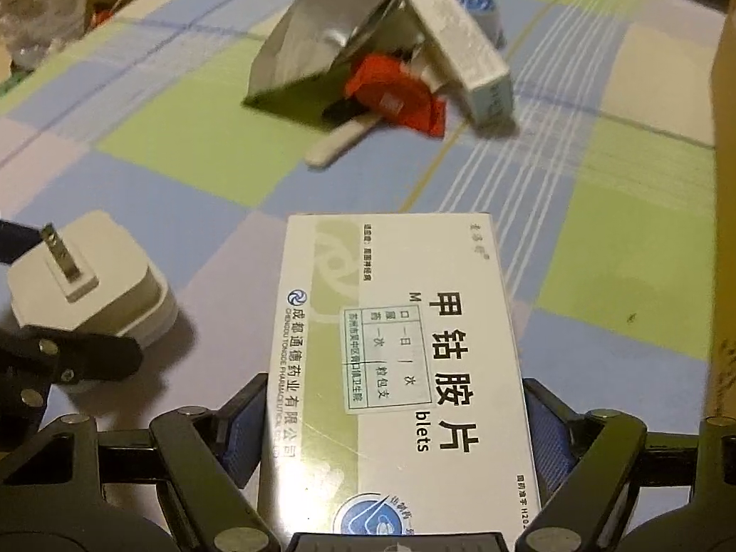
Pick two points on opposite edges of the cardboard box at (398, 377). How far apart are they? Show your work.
Physical span ≈ 6.3 cm
Opposite edges: (269, 373), (520, 381)
Span in pixels = √((520 − 269)² + (381 − 373)²) = 251 px
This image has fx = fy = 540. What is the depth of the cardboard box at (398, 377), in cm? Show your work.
Distance = focal length × physical span / span in pixels = 540 × 6.3 / 251 = 13.6 cm
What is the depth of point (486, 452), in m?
0.116
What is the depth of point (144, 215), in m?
0.265
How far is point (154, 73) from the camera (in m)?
0.374
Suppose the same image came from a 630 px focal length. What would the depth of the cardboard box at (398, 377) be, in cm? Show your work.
Distance = focal length × physical span / span in pixels = 630 × 6.3 / 251 = 15.8 cm
